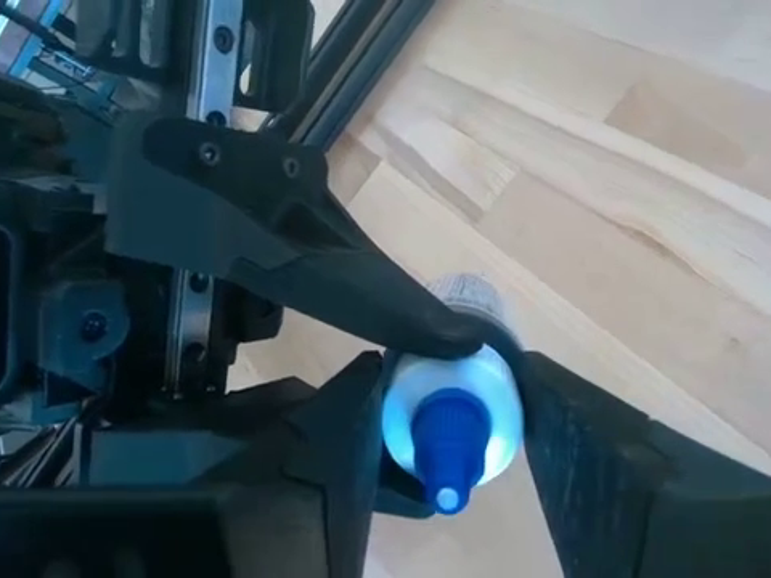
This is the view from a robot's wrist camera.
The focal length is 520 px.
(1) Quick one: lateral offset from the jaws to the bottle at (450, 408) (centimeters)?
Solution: 0.3 centimeters left.
